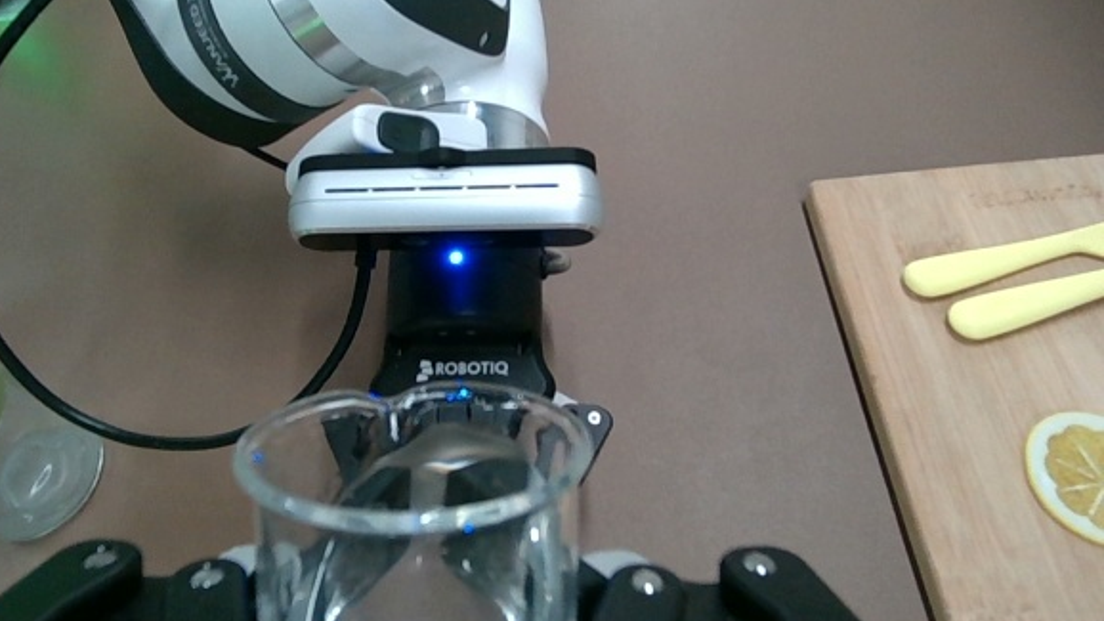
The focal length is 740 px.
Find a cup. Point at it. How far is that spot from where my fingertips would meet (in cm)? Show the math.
Where the fingertips would meet: at (449, 513), depth ≈ 16.4 cm
Cup: at (375, 579), depth ≈ 10.9 cm
Forward = object depth − fingertip depth = 10.9 − 16.4 = -5.5 cm
Right of the fingertips ≈ -0.7 cm
Down from the fingertips ≈ -1.0 cm
Distance = √(forward² + right² + down²) = √((-5.5)² + (-0.7)² + (-1.0)²) = 5.6 cm
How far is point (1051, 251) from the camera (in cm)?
38.5
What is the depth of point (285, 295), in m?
0.462
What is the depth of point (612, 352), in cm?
41.4
